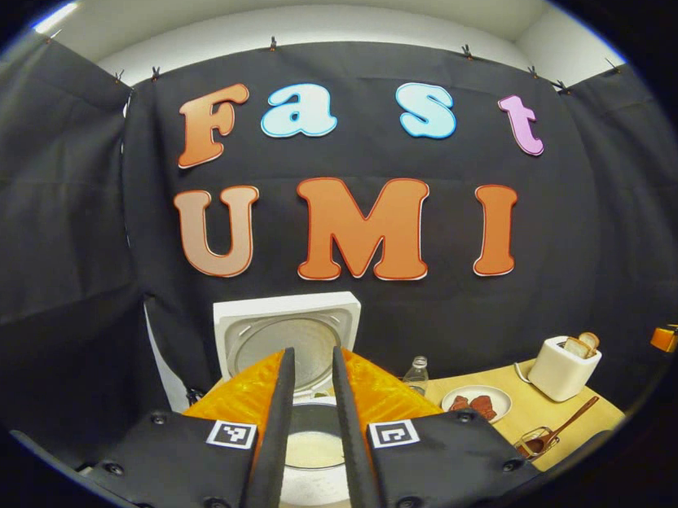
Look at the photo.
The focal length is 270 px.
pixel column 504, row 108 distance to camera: 26.0 inches
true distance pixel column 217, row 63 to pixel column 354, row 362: 45.5 inches
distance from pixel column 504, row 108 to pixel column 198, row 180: 44.6 inches
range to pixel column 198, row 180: 28.9 inches
